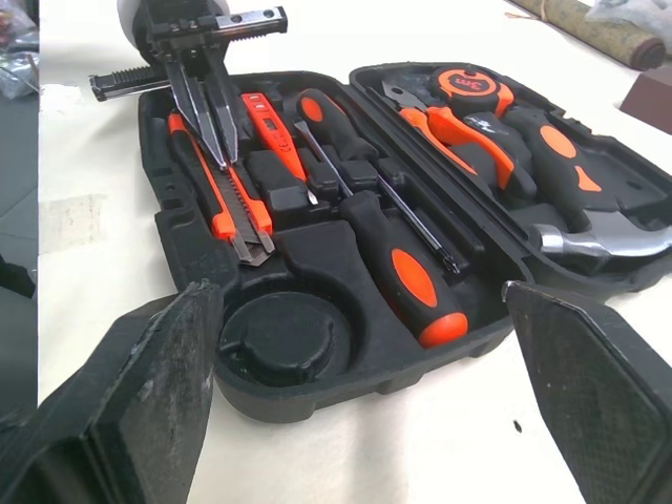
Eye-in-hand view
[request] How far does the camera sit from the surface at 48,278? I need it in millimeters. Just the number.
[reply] 195
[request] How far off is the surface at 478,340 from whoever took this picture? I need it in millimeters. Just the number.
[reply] 158
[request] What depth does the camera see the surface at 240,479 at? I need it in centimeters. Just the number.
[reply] 14.0
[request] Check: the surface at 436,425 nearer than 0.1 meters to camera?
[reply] No
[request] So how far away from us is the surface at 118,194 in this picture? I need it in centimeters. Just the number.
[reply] 24.2
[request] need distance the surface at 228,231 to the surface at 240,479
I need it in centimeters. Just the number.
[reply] 10.3
